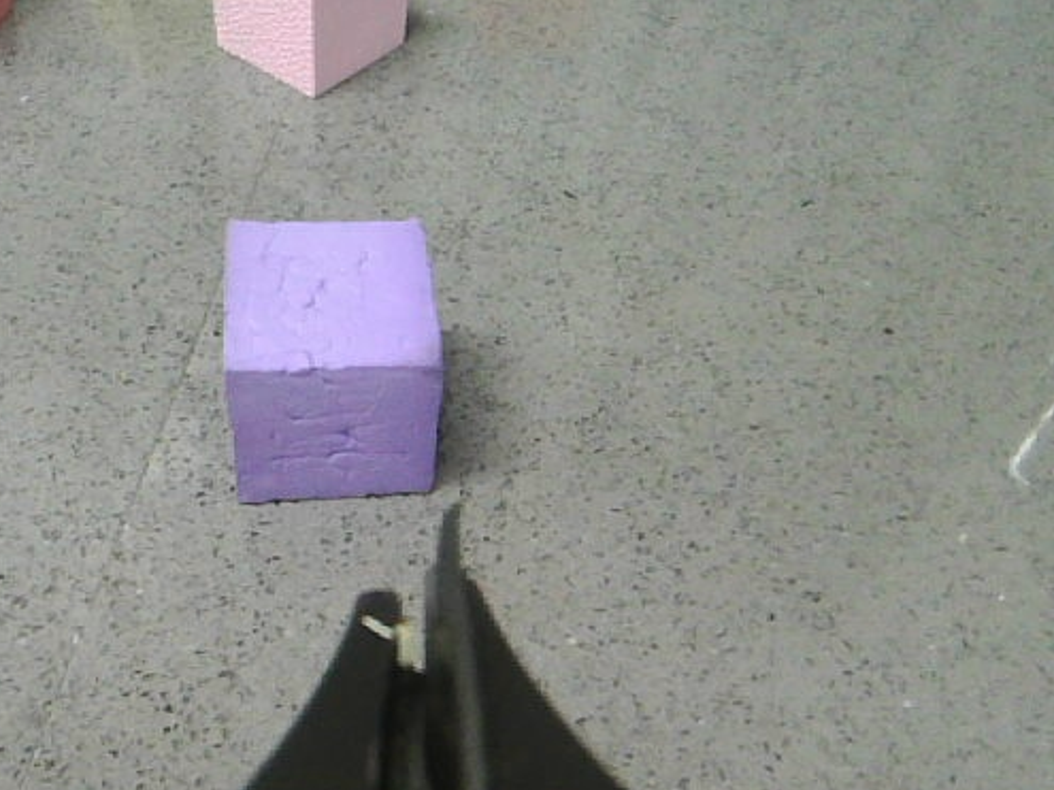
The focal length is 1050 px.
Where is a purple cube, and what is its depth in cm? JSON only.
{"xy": [331, 314], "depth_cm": 28.6}
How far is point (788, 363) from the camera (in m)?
0.360
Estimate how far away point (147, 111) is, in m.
0.444
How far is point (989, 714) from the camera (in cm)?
27.8
